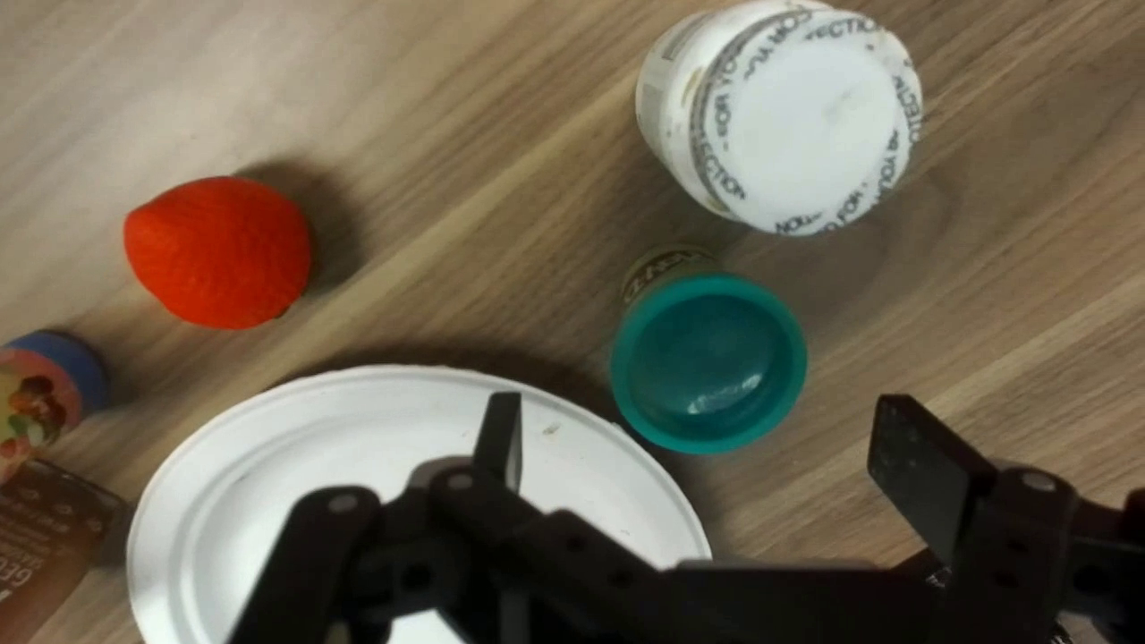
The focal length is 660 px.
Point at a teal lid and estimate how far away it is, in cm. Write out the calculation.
Location: (709, 351)
Opposite edges: (611, 377), (805, 350)
Size in pixels = √((805 - 611)² + (377 - 350)²) = 196 px
Real size ≈ 5.0 cm
Depth = focal length · real size / size in pixels = 660 · 5.0 / 196 = 16.8 cm
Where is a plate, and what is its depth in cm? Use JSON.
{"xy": [343, 427], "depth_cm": 22.7}
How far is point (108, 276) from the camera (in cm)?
21.2
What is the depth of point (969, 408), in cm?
24.1
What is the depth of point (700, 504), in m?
0.255
